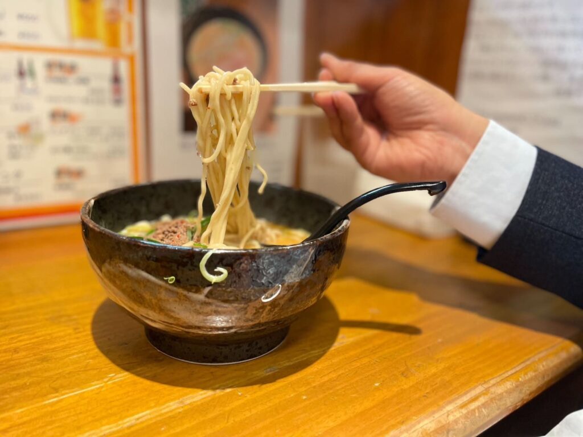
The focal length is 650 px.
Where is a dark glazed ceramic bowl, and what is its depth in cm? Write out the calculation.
Position in the image: (193, 296)
Endpoints: (90, 259), (328, 285)
Span in the image = sqrt((328 - 90)^2 + (285 - 259)^2) = 239 px
True span: about 15.3 cm
Depth = focal length * true span / span in the image = 650 * 15.3 / 239 = 41.6 cm
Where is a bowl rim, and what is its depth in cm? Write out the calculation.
Position in the image: (218, 251)
Endpoints: (80, 216), (346, 230)
Span in the image = sqrt((346 - 80)^2 + (230 - 216)^2) = 266 px
True span: about 17.0 cm
Depth = focal length * true span / span in the image = 650 * 17.0 / 266 = 41.5 cm
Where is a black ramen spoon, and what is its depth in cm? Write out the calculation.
Position in the image: (368, 198)
Endpoints: (304, 240), (443, 180)
Span in the image = sqrt((443 - 304)^2 + (240 - 180)^2) = 151 px
True span: about 10.5 cm
Depth = focal length * true span / span in the image = 650 * 10.5 / 151 = 45.2 cm
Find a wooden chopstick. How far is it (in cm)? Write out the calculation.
Position in the image: (295, 87)
Endpoints: (182, 87), (358, 87)
Span in the image = 358 - 182 = 176 px
True span: about 14.0 cm
Depth = focal length * true span / span in the image = 650 * 14.0 / 176 = 51.7 cm
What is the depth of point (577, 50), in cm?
69.3
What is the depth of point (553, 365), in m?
0.47
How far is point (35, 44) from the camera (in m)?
0.65
